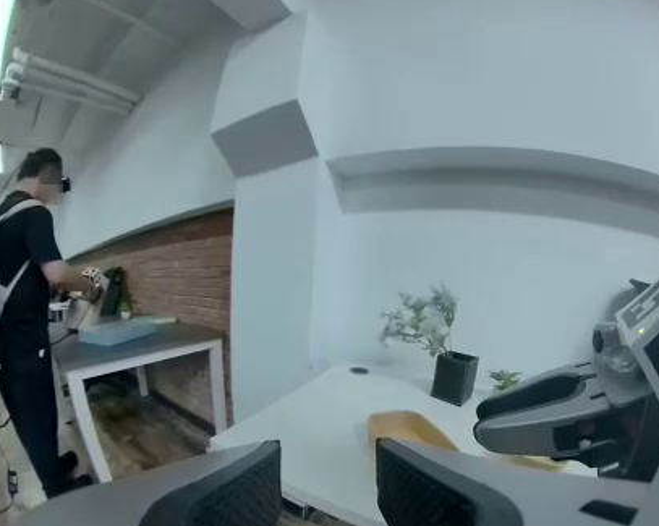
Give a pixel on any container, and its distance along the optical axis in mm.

x=412, y=428, 384 millimeters

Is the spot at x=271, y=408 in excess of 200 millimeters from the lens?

Yes.

